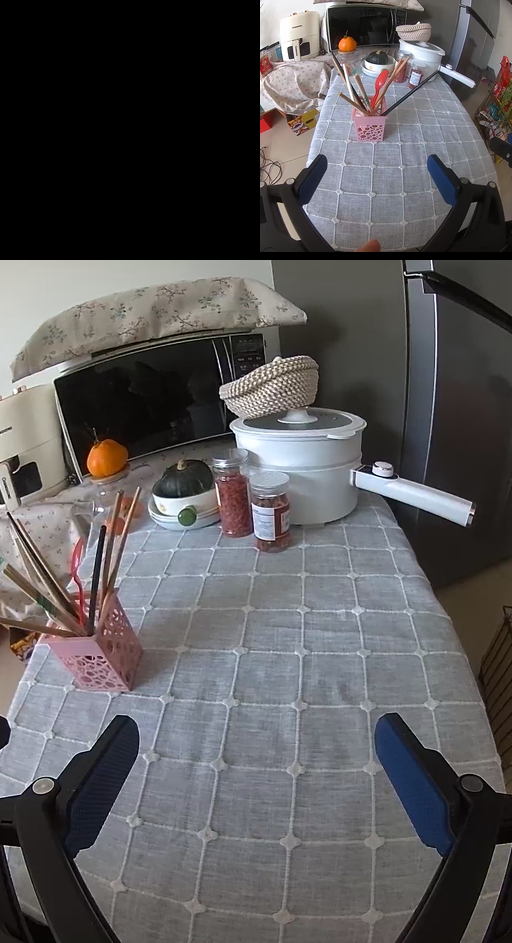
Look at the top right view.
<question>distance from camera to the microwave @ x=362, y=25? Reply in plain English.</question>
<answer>Approximately 435mm.</answer>
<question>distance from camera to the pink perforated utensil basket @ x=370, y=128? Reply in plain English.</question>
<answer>Approximately 273mm.</answer>
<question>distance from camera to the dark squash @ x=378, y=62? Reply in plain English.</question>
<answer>Approximately 481mm.</answer>
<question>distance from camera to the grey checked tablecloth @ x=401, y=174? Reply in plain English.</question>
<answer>Approximately 267mm.</answer>
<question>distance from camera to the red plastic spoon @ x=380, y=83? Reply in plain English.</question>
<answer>Approximately 220mm.</answer>
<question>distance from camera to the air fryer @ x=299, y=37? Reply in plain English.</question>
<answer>Approximately 336mm.</answer>
